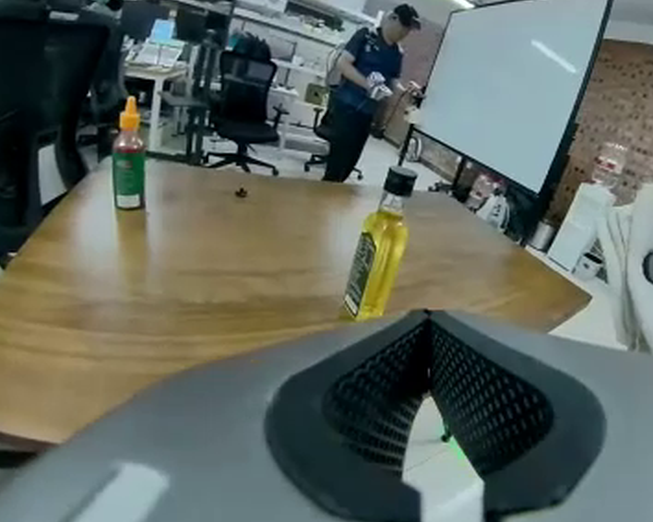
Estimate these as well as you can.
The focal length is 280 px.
Depth reading at pixel (246, 238)? Use cm. Answer in JSON.
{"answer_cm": 49.6}
How far is pixel (550, 238) from where the picture was taken? Use cm. Answer in JSON.
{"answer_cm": 229.6}
Pixel (214, 294) or pixel (652, 237): which one is nearer the camera? Answer in JSON.
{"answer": "pixel (652, 237)"}
